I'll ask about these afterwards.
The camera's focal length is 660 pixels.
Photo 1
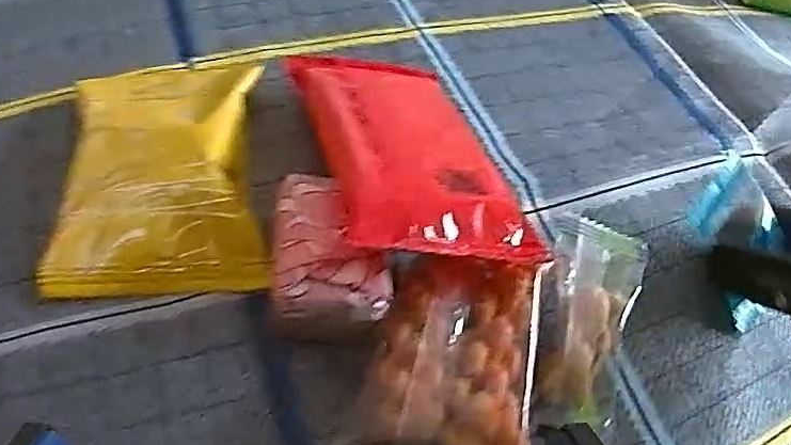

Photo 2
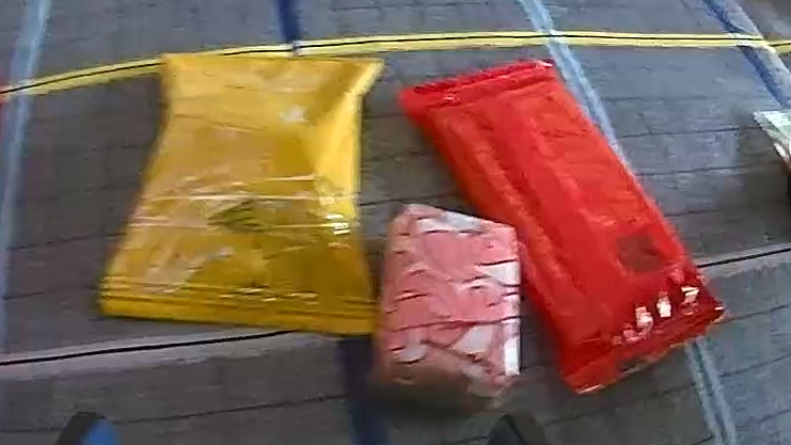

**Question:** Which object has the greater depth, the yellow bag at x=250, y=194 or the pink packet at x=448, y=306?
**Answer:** Of the yellow bag at x=250, y=194 and the pink packet at x=448, y=306, the one farther from the camera is the yellow bag.

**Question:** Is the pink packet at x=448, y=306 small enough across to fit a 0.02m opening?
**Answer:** No.

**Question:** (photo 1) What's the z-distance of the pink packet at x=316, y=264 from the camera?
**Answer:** Measured from the camera, the pink packet at x=316, y=264 is 0.179m away.

